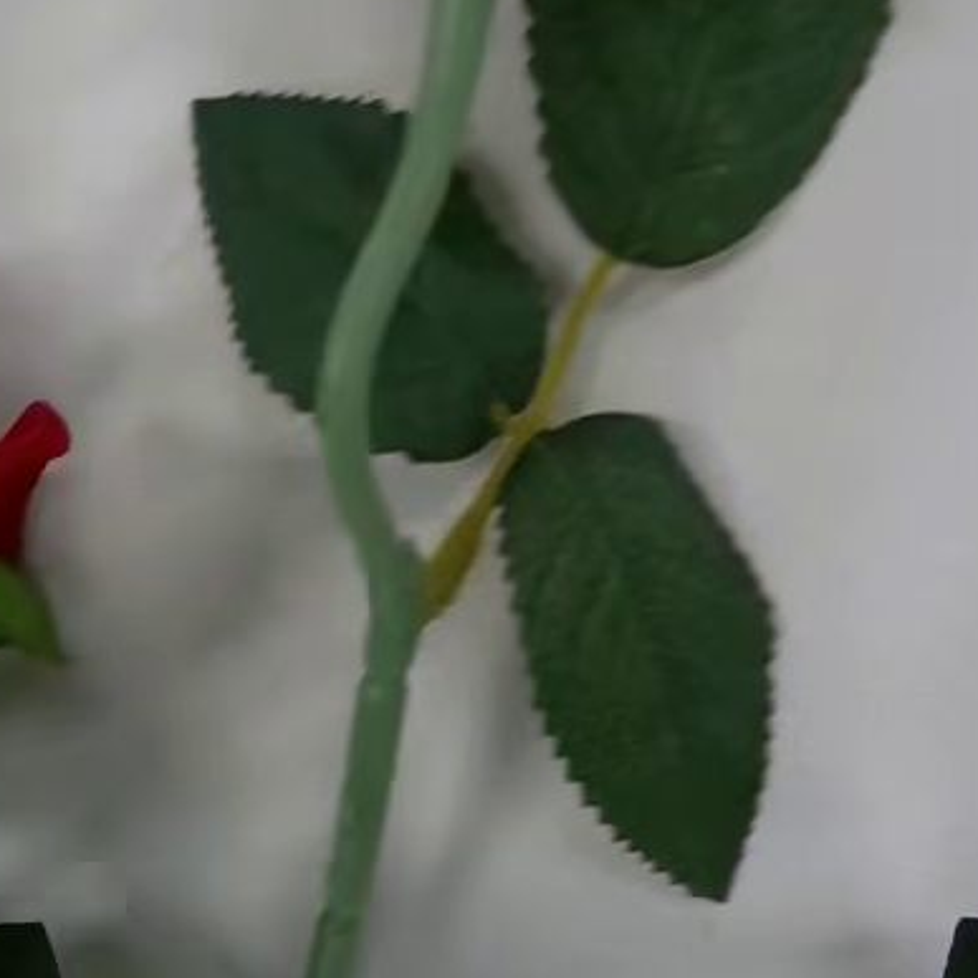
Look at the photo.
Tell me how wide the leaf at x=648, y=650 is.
Just about 2.9 cm.
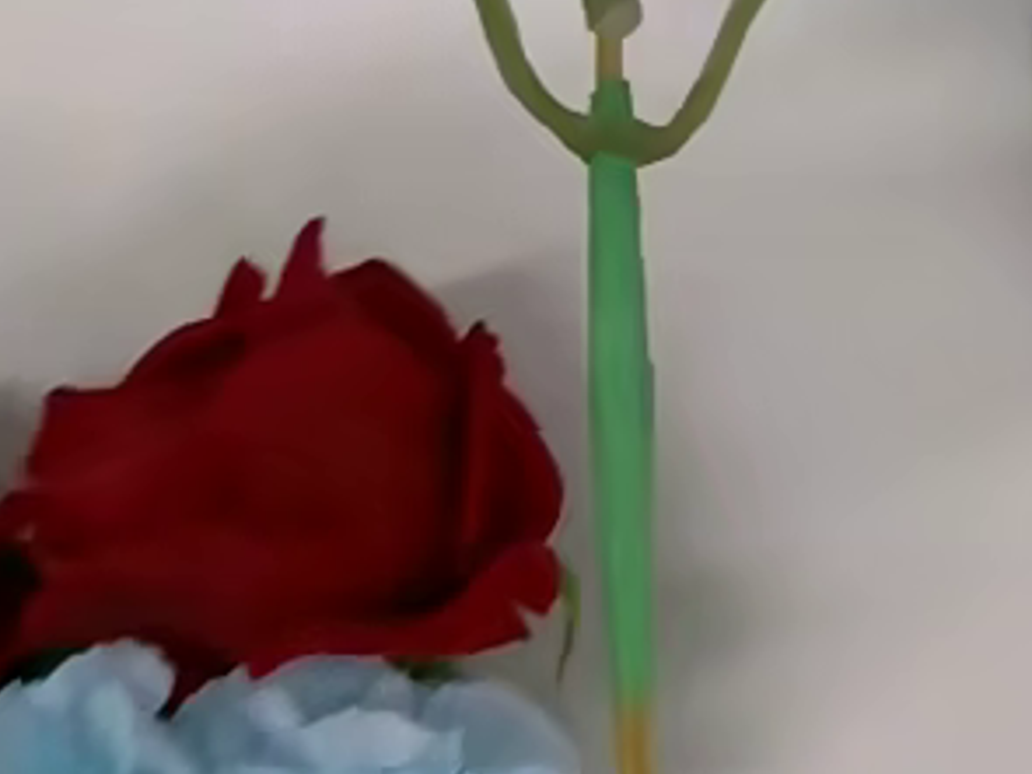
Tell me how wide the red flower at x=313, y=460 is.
Just about 8.3 cm.
